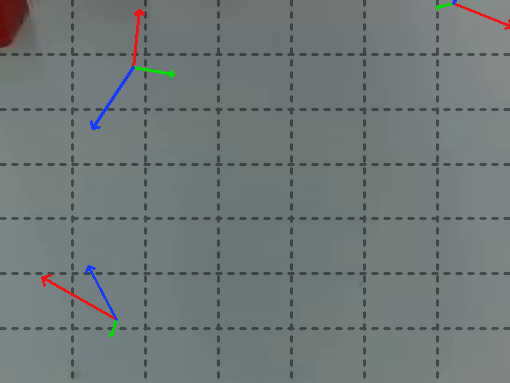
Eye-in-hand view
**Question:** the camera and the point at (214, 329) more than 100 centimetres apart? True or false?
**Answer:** false

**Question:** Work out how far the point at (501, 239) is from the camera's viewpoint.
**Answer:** 51.8 centimetres

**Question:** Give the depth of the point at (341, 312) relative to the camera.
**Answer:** 52.8 centimetres

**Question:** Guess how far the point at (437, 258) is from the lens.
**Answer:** 52.0 centimetres

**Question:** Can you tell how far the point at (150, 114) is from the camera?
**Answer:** 48.5 centimetres

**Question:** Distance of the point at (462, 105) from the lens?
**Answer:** 49.1 centimetres

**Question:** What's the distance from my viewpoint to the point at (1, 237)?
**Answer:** 50.5 centimetres

